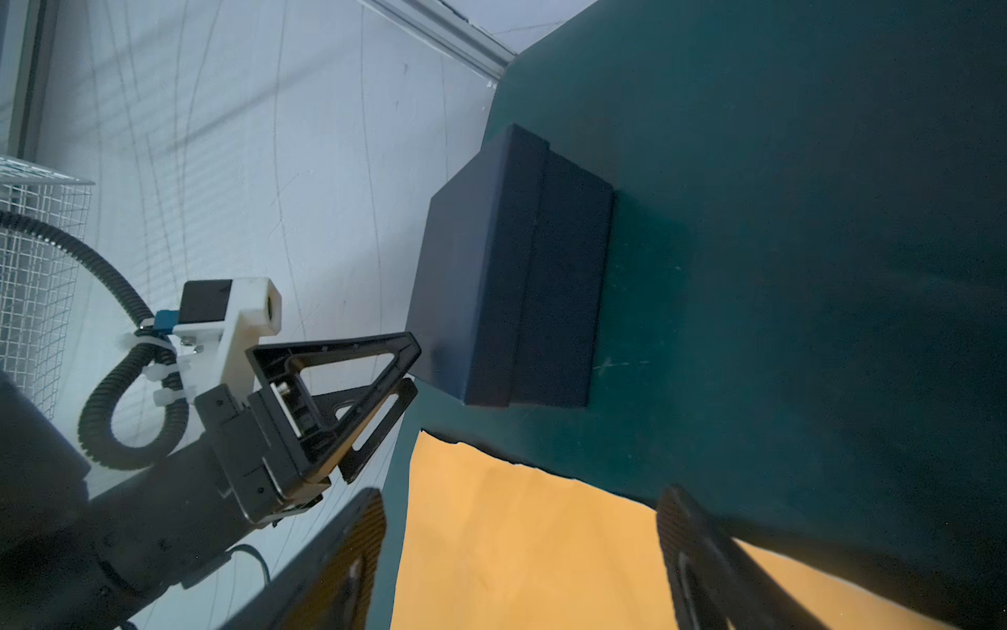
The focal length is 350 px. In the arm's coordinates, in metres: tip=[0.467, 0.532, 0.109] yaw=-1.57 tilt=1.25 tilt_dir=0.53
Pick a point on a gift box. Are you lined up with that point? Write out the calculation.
Gift box: pixel (491, 274)
Where the gripper would land if lowered vertically: (701, 515)
Error right in the image ≈ -0.037 m
Error up in the image ≈ 0.097 m
Image right, in the arm's axes = (cos(yaw), sin(yaw)) = (cos(-1.57), sin(-1.57)) = (0.001, -1.000)
Image up, in the arm's axes = (-sin(yaw), cos(yaw)) = (1.000, 0.001)
Move = error right × image right + error up × image up = -0.037 × (0.001, -1.000) + 0.097 × (1.000, 0.001) = (0.097, 0.037) m
New position = tip + move = (0.467, 0.532) + (0.097, 0.037) = (0.564, 0.569) m
Distance to move = √(0.097² + 0.037²) = 0.104 m
Lined up (within 0.02 m)? 0.104 ≥ 0.02, so no
